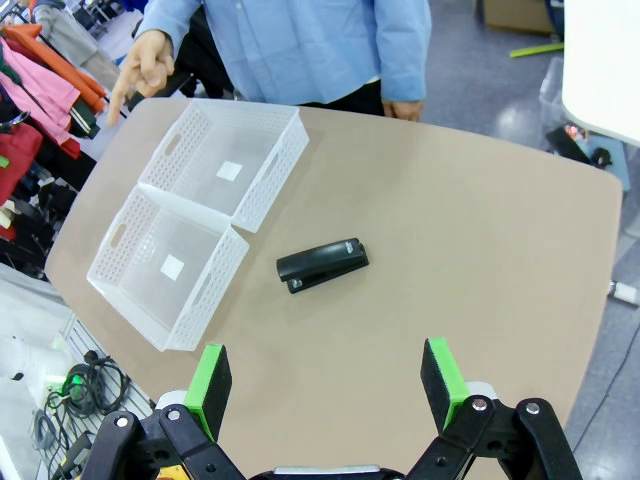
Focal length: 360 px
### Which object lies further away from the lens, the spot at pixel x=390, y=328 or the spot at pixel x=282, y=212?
The spot at pixel x=282, y=212, it's more distant.

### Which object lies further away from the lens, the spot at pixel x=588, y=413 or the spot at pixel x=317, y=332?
The spot at pixel x=588, y=413, it's more distant.

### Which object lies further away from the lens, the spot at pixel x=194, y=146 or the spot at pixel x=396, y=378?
The spot at pixel x=194, y=146, it's more distant.

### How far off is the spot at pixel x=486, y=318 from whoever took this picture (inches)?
It's about 15.8 inches away.

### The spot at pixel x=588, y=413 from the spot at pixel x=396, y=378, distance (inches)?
The distance is about 42.1 inches.

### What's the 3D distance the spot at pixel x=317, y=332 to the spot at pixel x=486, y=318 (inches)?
About 8.6 inches, straight-line.

